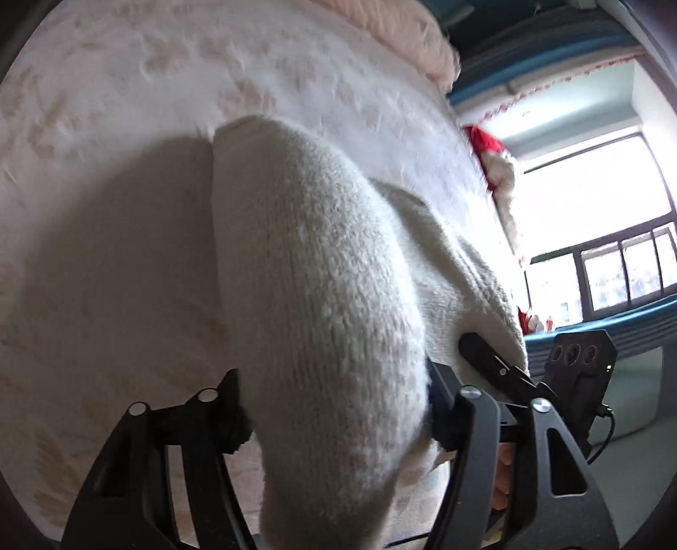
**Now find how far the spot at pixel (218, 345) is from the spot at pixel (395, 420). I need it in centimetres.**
About 12.3 centimetres

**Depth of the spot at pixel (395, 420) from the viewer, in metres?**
About 0.068 metres

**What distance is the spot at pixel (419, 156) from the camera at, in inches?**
About 18.7 inches

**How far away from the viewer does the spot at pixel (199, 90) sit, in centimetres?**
About 16.4 centimetres

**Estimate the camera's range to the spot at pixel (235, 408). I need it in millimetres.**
About 71 millimetres

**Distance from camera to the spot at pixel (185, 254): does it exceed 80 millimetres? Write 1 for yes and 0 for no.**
1

